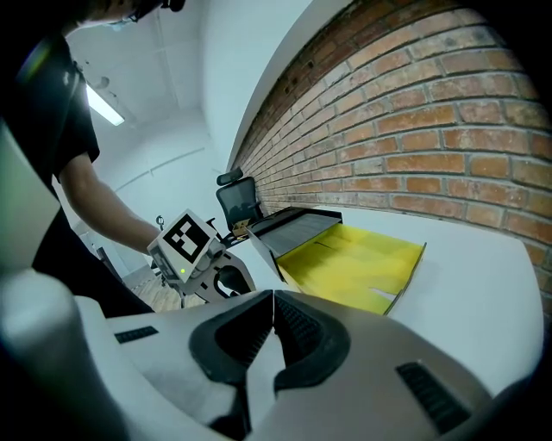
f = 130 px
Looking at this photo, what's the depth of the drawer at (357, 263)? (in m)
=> About 0.230 m
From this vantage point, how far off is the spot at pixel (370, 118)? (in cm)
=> About 28.1 cm
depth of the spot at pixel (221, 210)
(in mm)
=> About 2549 mm
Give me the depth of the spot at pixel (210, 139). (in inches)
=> About 86.7 in
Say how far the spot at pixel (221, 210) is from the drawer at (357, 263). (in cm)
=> About 268.5 cm
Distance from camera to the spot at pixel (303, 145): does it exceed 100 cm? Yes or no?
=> No
